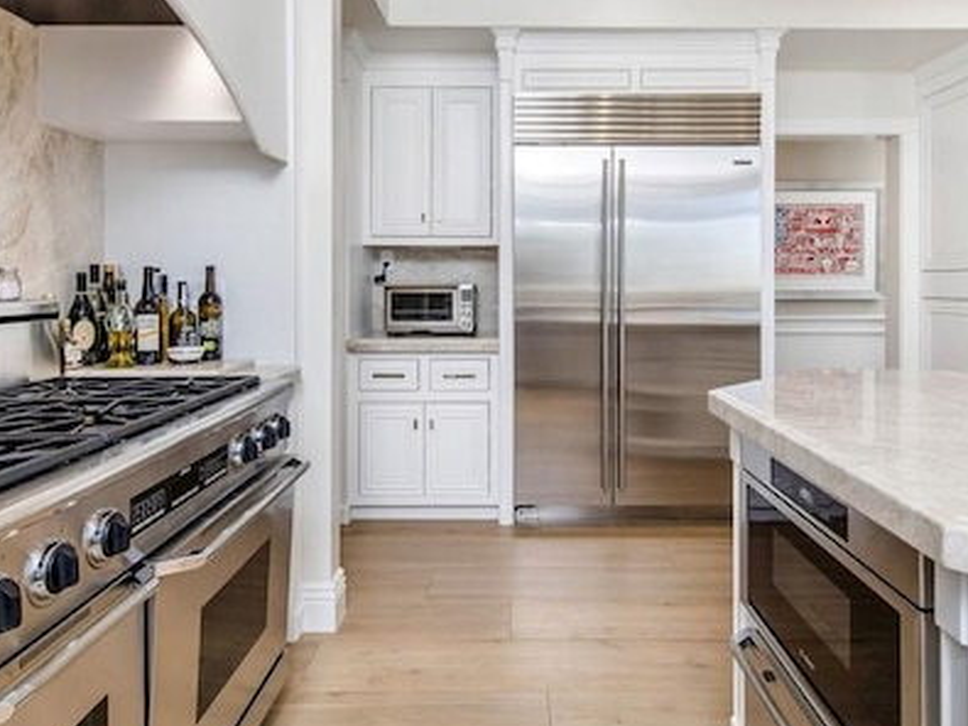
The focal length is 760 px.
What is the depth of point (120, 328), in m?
2.314
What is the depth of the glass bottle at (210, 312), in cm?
246.7
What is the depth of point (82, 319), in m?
2.221
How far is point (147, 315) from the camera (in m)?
2.340
